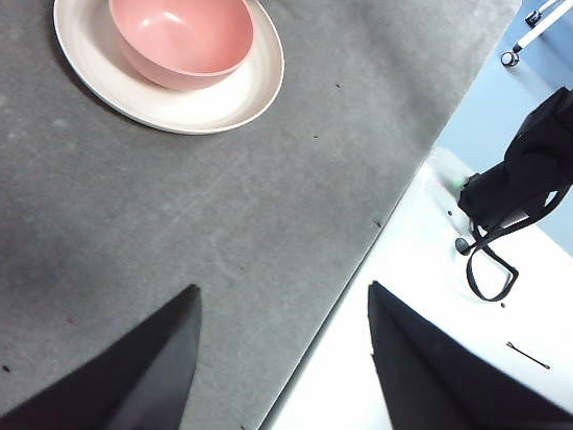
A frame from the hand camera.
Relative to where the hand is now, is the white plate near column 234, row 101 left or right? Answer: left
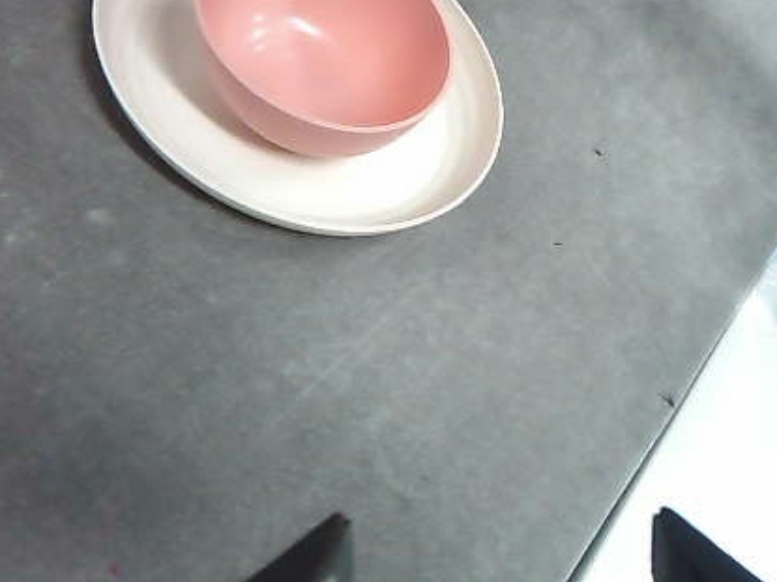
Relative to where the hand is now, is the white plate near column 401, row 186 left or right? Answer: left
